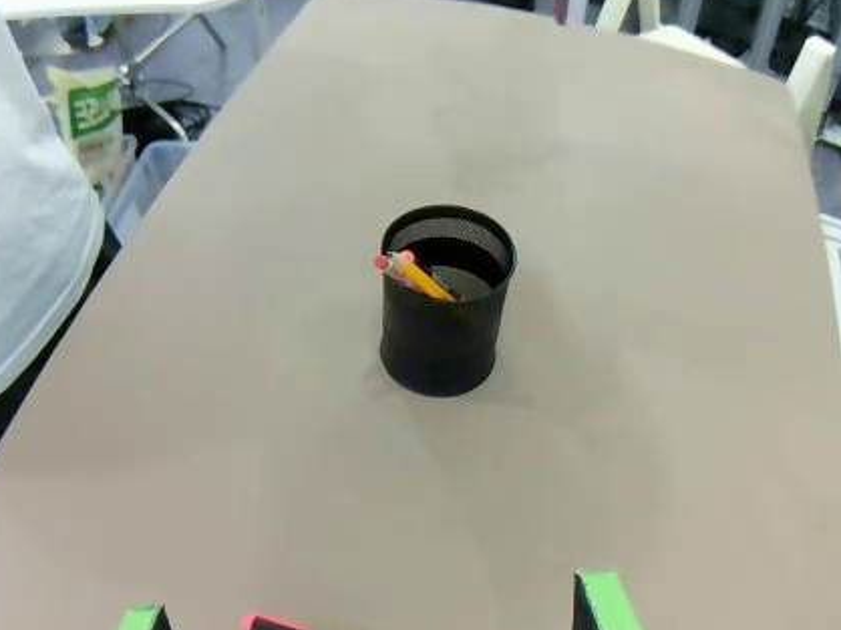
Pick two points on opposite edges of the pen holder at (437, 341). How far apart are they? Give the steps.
Real size: about 12.6 cm
Edges: (447, 206), (447, 395)
Size in pixels = 395 - 206 = 189 px
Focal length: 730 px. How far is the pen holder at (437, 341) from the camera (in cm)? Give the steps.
Depth = focal length * real size / size in pixels = 730 * 12.6 / 189 = 48.7 cm
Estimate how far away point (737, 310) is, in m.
0.534
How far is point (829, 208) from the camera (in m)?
1.936
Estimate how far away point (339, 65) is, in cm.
72.5
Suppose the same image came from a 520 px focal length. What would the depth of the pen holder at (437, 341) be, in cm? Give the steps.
Depth = focal length * real size / size in pixels = 520 * 12.6 / 189 = 34.7 cm
